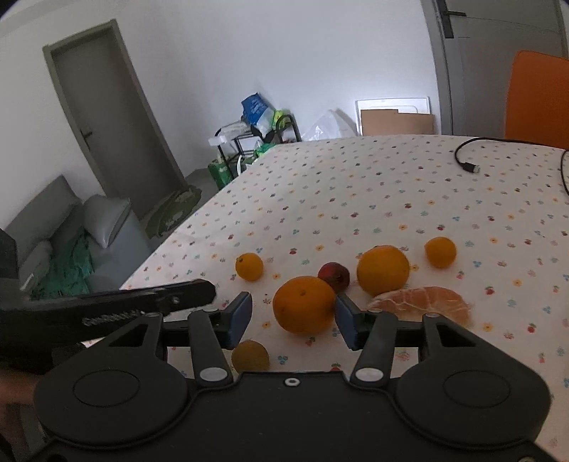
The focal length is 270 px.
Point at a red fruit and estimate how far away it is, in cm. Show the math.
Position in the image: (334, 275)
Edge pixels: (323, 265), (348, 286)
Span in pixels = √((348 - 323)² + (286 - 265)²) = 33 px
Physical span ≈ 2.5 cm
Depth = focal length × physical span / span in pixels = 270 × 2.5 / 33 = 20.5 cm
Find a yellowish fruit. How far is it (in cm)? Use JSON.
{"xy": [250, 355], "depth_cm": 15.8}
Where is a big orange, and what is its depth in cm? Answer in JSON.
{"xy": [304, 305], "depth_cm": 16.5}
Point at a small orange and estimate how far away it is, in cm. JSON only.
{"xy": [249, 266], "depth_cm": 23.2}
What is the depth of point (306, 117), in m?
1.727
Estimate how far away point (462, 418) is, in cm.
3.5
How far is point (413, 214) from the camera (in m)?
0.244
